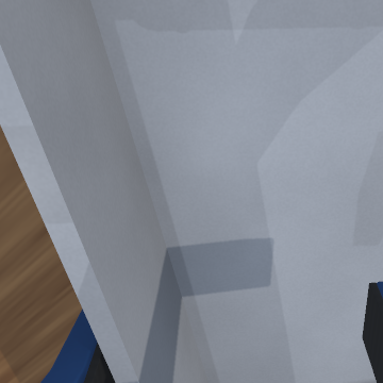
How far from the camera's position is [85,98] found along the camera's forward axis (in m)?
0.105

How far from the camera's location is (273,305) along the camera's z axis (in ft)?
0.536

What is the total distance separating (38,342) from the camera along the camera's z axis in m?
0.182

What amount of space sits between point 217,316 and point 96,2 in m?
0.105

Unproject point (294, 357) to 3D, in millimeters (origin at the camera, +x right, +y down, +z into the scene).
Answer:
(37, 60, 175)

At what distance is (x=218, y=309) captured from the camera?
16.6 centimetres

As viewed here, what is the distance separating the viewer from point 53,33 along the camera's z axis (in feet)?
0.310

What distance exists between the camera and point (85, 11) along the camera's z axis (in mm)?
115

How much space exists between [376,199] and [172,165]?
61mm

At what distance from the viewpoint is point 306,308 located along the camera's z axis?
0.164 m

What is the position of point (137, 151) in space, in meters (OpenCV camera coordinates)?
(-0.015, -0.011, 0.139)

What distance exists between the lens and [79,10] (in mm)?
111

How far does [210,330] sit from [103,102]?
0.092 metres

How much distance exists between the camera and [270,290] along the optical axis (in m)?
0.161

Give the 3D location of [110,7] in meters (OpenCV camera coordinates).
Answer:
(-0.019, -0.044, 0.121)
